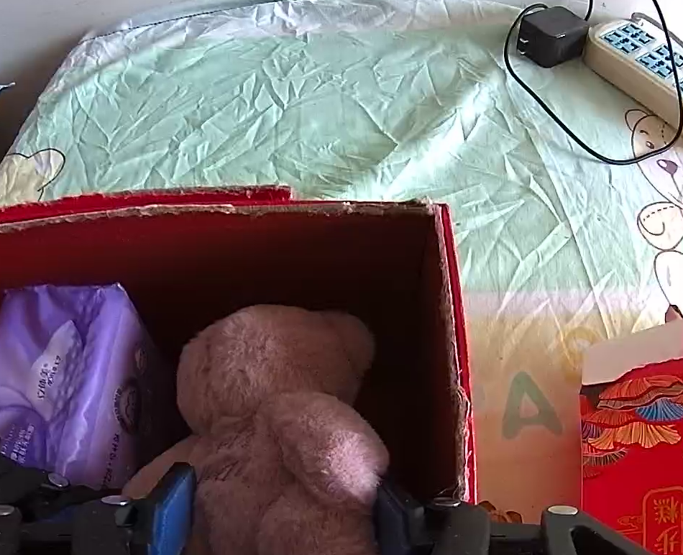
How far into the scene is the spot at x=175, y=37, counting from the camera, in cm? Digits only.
46.4

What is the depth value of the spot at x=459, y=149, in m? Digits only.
0.374

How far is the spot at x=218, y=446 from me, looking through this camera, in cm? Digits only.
15.1

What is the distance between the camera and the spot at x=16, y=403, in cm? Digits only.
16.3

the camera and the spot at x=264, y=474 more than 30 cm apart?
Nope.

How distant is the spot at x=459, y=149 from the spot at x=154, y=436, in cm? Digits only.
28.4

